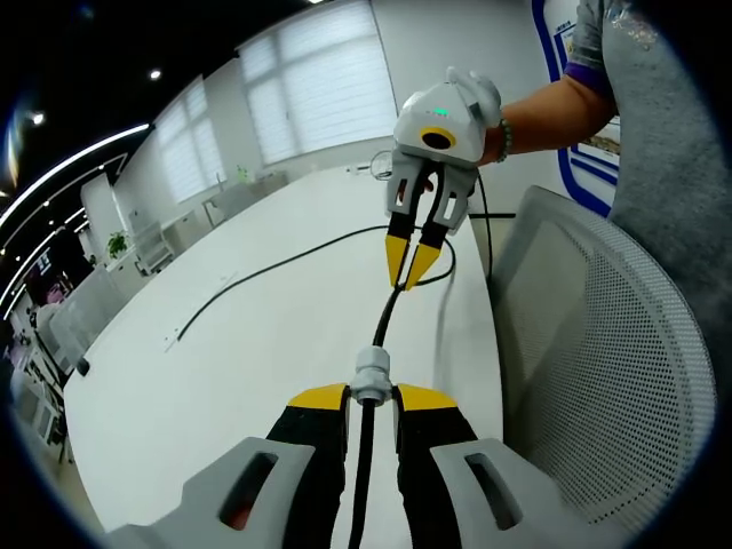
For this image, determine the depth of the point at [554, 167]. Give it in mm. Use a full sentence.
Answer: The point at [554, 167] sits 1774 mm from the camera.
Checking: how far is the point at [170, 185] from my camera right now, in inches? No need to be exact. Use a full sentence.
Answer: The camera is separated from the point at [170, 185] by 126 in.
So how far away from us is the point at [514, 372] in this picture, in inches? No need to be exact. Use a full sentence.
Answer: The depth of the point at [514, 372] is 9 in.
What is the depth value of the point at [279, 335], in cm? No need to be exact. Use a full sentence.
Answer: The point at [279, 335] lies at roughly 35 cm from the camera.
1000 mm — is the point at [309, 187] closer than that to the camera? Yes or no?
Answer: no
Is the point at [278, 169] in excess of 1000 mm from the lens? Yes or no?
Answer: yes
